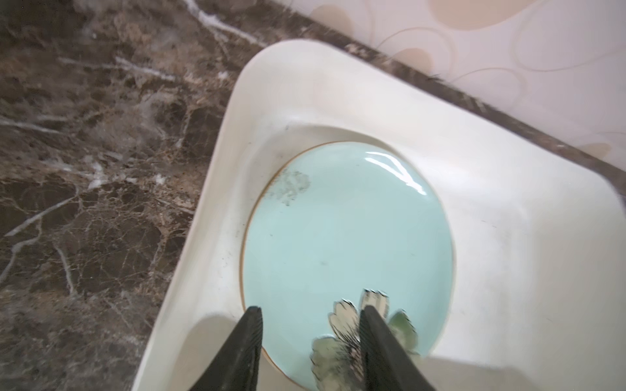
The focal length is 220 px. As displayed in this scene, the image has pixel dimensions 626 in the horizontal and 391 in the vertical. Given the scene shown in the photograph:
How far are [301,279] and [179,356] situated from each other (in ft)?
0.351

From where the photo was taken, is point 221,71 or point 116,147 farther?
point 221,71

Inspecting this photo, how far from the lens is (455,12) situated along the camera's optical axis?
223mm

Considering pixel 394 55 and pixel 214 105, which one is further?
pixel 394 55

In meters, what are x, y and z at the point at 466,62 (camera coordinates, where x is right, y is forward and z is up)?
(0.189, 0.267, 0.150)

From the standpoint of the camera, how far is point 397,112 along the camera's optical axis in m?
0.191

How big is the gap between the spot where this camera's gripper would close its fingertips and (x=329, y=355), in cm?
11.8

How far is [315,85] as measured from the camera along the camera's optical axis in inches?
7.21

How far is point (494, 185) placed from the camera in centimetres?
25.8

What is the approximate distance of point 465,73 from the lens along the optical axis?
0.278m

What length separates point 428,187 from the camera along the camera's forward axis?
234mm

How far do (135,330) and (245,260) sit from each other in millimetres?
95

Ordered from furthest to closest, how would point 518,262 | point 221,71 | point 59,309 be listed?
1. point 518,262
2. point 221,71
3. point 59,309

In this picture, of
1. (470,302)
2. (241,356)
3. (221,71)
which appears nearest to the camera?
(241,356)

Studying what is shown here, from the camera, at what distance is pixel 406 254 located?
0.737 feet

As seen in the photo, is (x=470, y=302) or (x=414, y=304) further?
(x=470, y=302)

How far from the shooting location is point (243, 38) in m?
0.219

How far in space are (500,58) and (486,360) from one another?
12.42 inches

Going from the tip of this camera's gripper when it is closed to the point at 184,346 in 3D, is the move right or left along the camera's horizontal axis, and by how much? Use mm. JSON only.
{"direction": "left", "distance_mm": 97}

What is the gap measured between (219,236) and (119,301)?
3.19 inches

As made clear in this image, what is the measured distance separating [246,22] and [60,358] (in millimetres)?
299

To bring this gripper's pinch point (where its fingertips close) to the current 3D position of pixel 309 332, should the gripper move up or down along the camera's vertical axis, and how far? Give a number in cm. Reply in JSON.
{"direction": "down", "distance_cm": 5.8}

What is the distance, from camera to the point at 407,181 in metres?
0.232

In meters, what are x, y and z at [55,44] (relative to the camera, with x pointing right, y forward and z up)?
(-0.207, 0.177, 0.114)

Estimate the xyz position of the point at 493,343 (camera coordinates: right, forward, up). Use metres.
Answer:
(0.199, 0.239, -0.151)

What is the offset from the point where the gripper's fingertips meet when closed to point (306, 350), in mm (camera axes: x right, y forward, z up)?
(-2, 85, -68)

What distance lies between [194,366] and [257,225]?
0.112 meters
